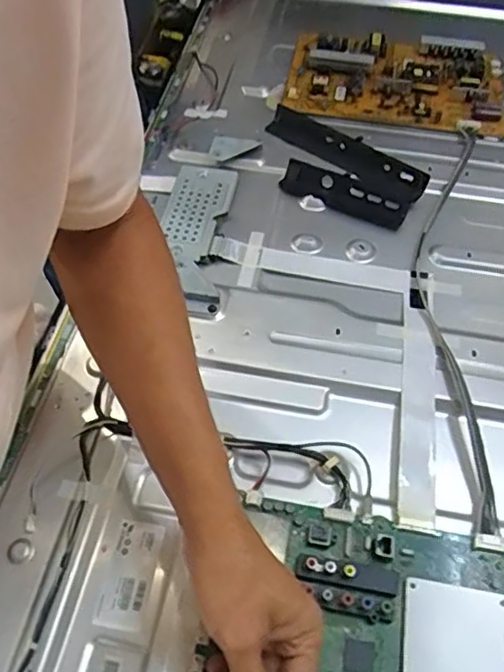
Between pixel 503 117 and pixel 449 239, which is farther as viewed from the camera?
pixel 503 117

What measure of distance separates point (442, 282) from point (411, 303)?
0.152 feet

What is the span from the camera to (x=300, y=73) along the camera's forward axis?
79.4 centimetres

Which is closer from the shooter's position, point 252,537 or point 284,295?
point 252,537

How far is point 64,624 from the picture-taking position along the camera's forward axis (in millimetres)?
422

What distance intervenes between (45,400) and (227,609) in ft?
0.892

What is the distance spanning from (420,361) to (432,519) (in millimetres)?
148

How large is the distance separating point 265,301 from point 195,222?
125mm

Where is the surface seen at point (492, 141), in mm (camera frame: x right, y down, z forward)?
(300, -241, 733)

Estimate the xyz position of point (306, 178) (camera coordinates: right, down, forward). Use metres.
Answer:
(0.063, -0.183, 0.687)

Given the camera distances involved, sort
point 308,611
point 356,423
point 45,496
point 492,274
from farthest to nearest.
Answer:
point 492,274
point 356,423
point 45,496
point 308,611

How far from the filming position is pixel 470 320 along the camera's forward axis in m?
0.587

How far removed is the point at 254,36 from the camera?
882 mm

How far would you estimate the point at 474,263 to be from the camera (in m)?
0.623

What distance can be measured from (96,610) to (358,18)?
0.835 meters

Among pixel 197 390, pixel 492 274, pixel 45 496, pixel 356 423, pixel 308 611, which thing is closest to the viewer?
pixel 308 611

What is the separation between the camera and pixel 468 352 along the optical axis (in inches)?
21.89

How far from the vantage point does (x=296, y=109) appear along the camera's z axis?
2.437 feet

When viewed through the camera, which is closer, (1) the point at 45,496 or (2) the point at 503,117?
(1) the point at 45,496

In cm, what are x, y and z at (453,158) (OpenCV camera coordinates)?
(24.0, -21.0, 70.1)

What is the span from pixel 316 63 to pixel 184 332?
1.862ft

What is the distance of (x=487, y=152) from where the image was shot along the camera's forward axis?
0.719 meters

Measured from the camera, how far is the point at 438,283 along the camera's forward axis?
614mm
